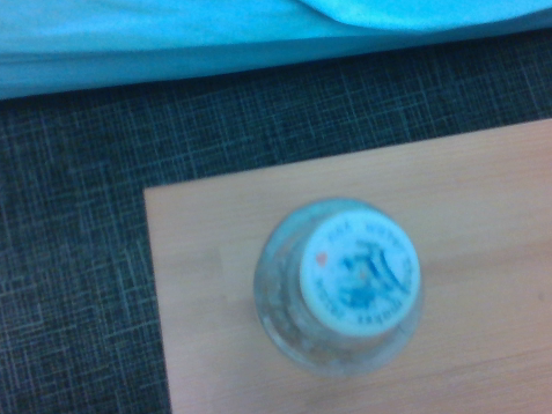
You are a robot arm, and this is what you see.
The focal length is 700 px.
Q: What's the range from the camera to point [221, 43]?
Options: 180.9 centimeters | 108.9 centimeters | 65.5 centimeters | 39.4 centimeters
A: 65.5 centimeters
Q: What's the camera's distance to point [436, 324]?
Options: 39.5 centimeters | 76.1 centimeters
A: 39.5 centimeters
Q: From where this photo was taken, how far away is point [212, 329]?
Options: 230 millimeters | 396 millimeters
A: 396 millimeters
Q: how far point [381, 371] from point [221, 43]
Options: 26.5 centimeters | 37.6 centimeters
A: 37.6 centimeters
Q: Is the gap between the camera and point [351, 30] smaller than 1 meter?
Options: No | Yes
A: Yes
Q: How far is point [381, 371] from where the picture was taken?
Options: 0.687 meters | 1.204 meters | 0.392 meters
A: 0.392 meters
